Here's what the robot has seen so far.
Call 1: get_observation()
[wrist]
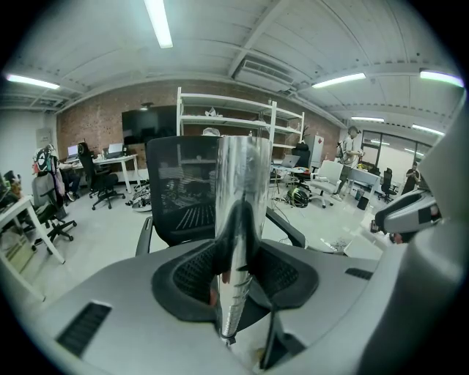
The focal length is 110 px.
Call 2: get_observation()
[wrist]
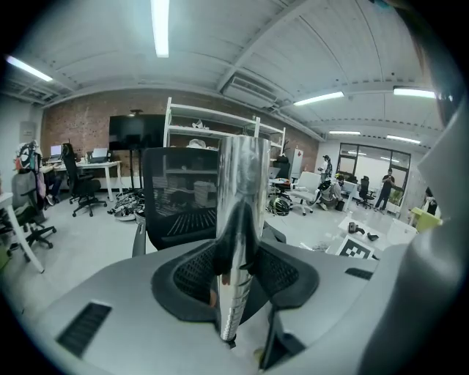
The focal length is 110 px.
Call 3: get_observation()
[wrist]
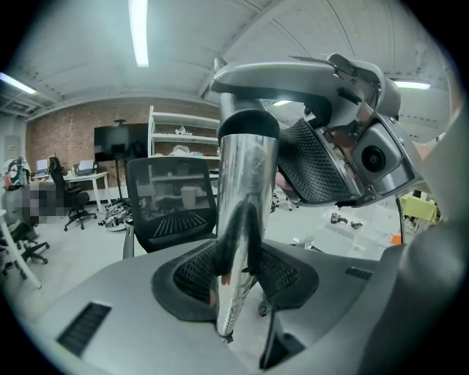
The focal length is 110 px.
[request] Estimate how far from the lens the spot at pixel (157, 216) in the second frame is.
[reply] 0.44 m
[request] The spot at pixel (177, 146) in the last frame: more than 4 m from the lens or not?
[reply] no
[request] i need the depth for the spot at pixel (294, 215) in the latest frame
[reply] 2.16 m
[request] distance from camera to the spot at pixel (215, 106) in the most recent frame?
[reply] 2.91 m
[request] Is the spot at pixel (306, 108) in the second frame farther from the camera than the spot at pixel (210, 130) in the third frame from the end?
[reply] yes
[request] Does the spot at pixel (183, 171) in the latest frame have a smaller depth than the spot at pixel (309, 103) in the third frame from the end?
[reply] yes
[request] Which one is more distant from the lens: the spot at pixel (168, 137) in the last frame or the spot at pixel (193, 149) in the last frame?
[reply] the spot at pixel (193, 149) in the last frame
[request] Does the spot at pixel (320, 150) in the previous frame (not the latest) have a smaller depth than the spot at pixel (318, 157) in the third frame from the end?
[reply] no
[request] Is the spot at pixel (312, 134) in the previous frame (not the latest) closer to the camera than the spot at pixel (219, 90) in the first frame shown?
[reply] no
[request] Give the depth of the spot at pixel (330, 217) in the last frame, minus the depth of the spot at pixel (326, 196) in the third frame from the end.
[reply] -1.19 m
